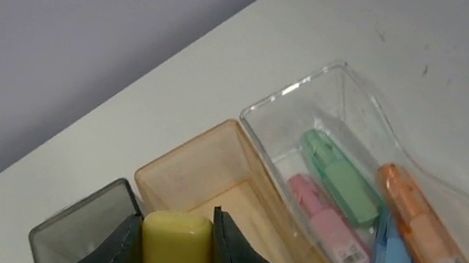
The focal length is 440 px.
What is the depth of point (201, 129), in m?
0.389
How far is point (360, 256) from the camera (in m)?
0.271
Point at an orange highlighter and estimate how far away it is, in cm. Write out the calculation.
Pixel: (434, 250)
Endpoints: (401, 236), (436, 215)
Span in the image = √((436 − 401)² + (236 − 215)²) = 41 px
Actual span ≈ 2.4 cm
Distance = focal length × actual span / span in the image = 440 × 2.4 / 41 = 25.8 cm
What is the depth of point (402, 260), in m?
0.258
